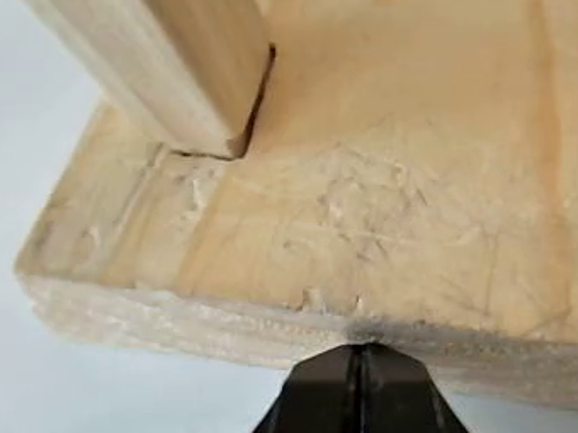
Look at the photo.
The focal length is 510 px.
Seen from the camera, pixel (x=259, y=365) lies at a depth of 11.8 cm.
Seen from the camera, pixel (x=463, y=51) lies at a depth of 13.0 cm.
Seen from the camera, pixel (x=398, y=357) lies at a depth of 8.0 cm.
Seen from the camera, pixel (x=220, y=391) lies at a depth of 11.7 cm.
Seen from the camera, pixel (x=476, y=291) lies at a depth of 8.7 cm.
